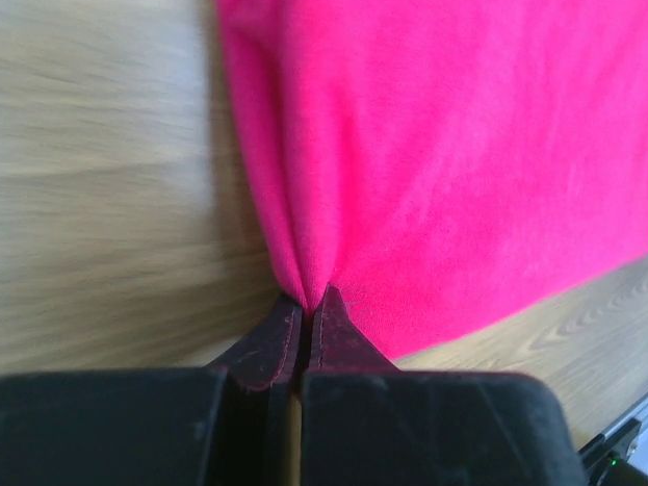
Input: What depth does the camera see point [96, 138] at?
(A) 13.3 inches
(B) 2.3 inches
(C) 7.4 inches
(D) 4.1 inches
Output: D
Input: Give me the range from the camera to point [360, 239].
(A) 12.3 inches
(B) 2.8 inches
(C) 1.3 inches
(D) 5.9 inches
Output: D
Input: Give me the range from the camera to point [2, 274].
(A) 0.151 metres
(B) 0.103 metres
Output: B
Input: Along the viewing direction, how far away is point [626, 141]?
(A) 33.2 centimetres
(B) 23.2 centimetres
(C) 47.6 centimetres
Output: B
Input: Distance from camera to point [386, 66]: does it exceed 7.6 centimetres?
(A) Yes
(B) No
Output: A
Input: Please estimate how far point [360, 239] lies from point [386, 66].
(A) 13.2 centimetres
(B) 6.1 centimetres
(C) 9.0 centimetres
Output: B
